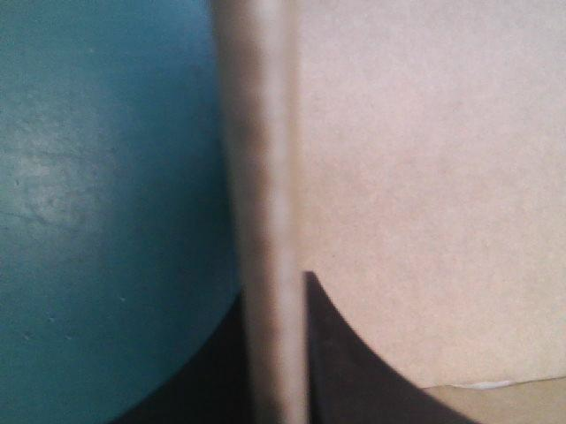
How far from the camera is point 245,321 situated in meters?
0.090

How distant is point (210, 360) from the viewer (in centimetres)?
7.6

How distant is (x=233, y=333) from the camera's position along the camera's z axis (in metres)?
0.085

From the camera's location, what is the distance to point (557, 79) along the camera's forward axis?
164mm

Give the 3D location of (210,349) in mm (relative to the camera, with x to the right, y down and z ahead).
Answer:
(-12, 29, 80)

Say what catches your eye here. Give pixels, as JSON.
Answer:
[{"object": "counter", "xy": [106, 177]}]

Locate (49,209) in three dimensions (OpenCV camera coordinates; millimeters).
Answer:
(-79, 7, 153)

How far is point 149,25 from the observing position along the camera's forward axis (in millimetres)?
149

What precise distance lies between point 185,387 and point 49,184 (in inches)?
4.36

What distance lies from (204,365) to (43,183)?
4.22 inches

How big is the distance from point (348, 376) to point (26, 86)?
5.39 inches

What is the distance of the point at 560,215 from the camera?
0.579 ft

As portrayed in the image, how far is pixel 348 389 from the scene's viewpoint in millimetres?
67

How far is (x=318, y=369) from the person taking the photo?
7.2 centimetres
